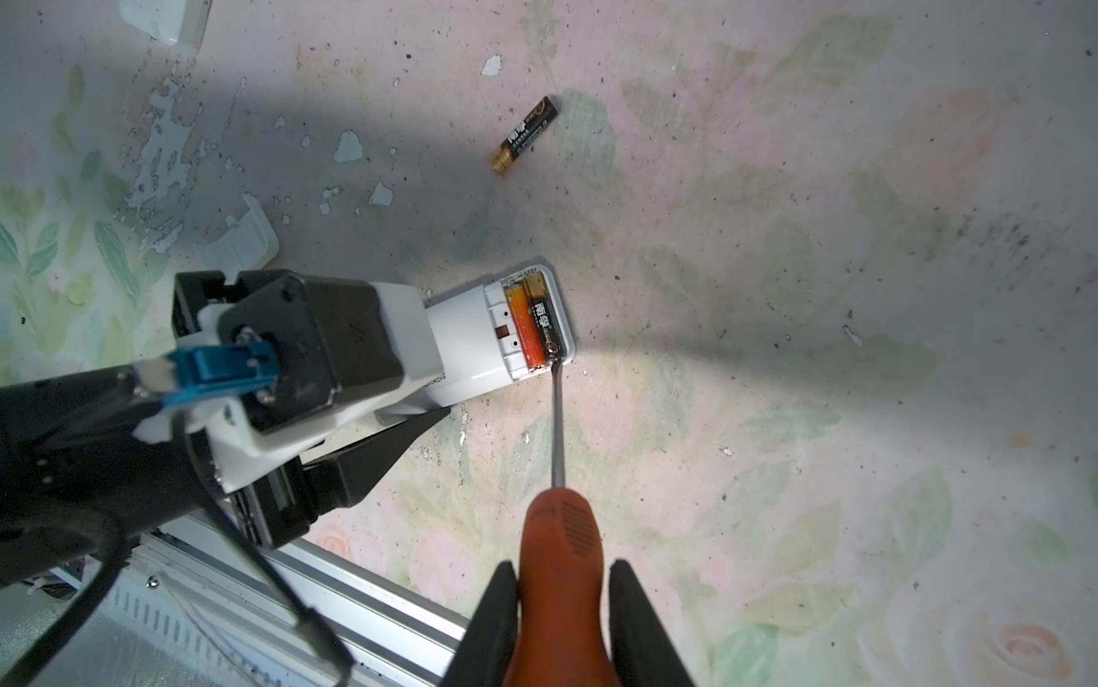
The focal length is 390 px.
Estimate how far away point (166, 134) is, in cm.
26.9
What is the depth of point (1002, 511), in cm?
17.9
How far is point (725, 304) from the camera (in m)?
0.198
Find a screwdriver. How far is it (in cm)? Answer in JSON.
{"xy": [558, 650], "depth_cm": 6.9}
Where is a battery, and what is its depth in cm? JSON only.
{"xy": [543, 113], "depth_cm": 20.2}
